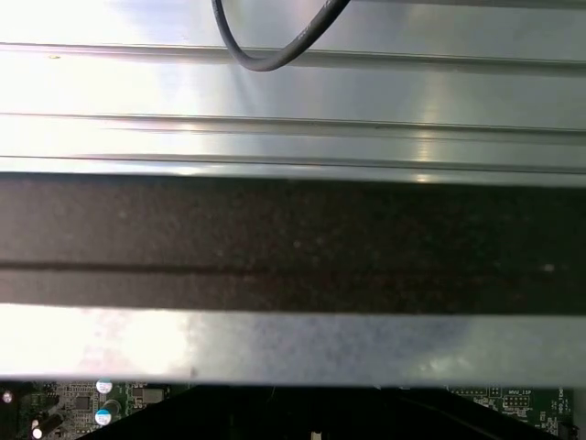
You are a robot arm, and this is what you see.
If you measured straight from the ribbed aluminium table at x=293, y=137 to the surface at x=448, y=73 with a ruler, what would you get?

10.3 centimetres

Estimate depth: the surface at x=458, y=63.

22.0 centimetres

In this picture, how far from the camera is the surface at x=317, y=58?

21.8 centimetres

